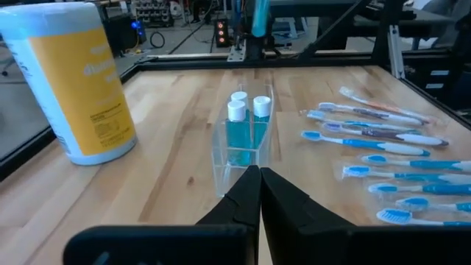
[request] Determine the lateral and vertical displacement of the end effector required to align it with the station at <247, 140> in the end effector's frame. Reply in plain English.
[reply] Move the gripper 0.1 in right and 2.6 in down.
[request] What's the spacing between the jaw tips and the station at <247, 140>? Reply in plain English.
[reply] My estimate: 8.9 in.
